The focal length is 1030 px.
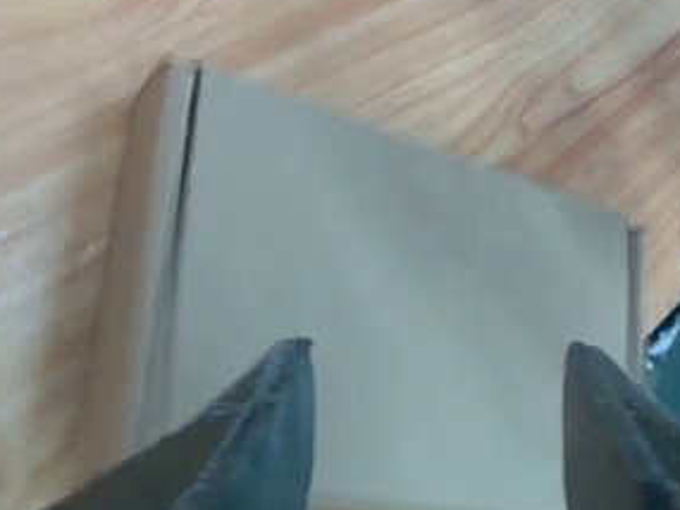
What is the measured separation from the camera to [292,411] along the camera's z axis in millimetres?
120

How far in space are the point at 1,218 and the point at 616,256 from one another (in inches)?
5.67

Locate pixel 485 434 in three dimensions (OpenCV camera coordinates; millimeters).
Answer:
(33, 40, 227)

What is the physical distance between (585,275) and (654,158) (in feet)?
0.279

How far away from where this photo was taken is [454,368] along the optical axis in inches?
8.92

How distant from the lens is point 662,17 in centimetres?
33.0

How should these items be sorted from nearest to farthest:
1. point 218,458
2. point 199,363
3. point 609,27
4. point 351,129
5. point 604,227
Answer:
point 218,458, point 199,363, point 351,129, point 604,227, point 609,27

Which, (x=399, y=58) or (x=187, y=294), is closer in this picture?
(x=187, y=294)

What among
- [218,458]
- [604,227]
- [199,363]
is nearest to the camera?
[218,458]

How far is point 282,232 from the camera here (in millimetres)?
212

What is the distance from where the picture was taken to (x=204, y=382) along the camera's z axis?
19.9cm

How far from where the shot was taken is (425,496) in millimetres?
218

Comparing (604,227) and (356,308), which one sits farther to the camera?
(604,227)

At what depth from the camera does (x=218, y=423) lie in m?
0.111

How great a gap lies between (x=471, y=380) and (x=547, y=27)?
4.90 inches

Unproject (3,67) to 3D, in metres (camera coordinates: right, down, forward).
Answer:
(-0.067, -0.038, 0.216)

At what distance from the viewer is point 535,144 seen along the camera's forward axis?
29.1 cm

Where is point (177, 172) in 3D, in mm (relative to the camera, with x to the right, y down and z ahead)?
(-31, -16, 205)

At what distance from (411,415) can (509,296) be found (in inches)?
1.54

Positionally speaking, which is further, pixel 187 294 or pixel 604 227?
pixel 604 227

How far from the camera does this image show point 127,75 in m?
0.230

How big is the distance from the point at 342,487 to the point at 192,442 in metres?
0.110

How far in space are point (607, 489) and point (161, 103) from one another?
0.137 meters
